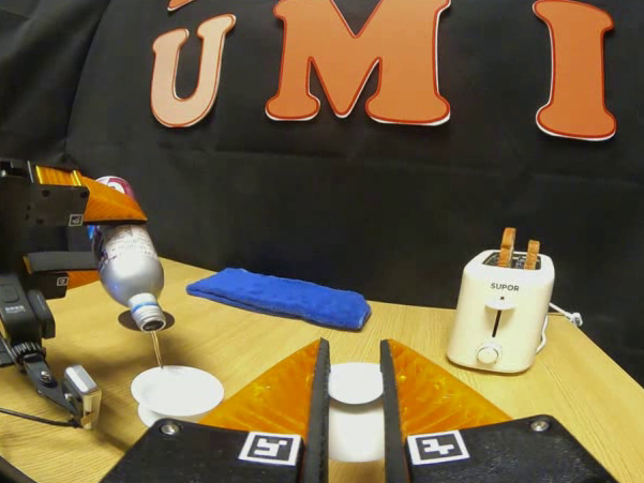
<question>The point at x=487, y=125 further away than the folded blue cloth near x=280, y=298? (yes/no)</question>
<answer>No.</answer>
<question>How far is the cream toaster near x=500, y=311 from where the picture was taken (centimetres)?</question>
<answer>I'd estimate 36.1cm.</answer>
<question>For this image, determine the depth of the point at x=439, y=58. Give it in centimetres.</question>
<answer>The point at x=439, y=58 sits about 47.5cm away.</answer>
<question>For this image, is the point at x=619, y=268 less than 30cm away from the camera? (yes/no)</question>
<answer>No.</answer>
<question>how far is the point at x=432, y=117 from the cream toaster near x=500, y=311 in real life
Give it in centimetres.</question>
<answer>Somewhere around 36.9cm.</answer>
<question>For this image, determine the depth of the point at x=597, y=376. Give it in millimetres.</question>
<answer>I'd estimate 312mm.</answer>
